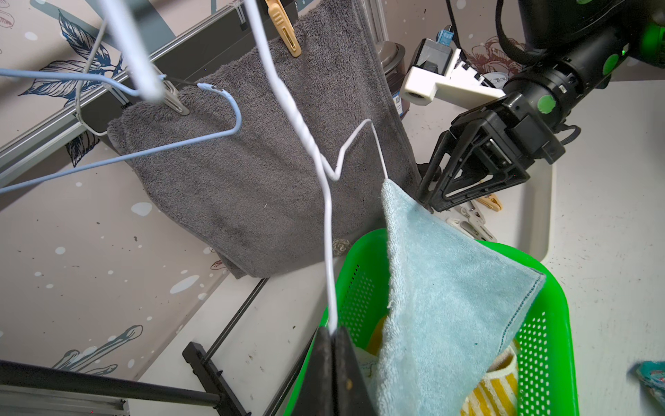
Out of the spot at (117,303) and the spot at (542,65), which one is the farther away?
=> the spot at (117,303)
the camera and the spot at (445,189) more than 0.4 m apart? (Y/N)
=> N
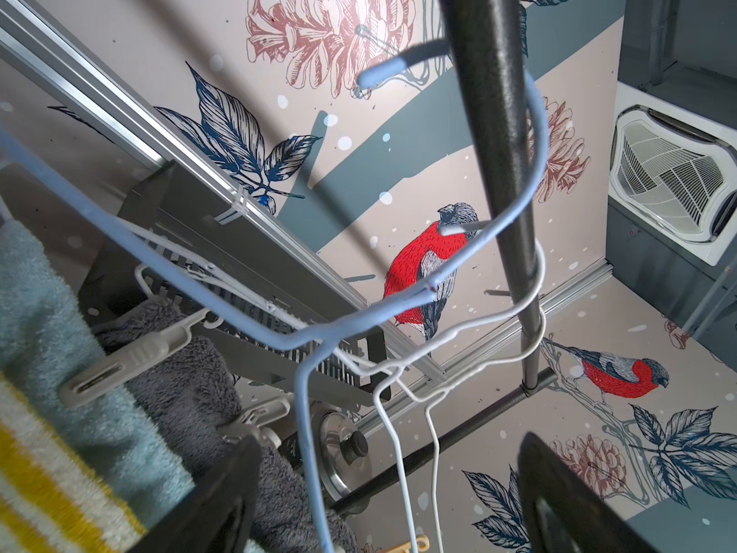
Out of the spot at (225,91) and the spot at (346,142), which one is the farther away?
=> the spot at (346,142)
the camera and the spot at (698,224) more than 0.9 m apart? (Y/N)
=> Y
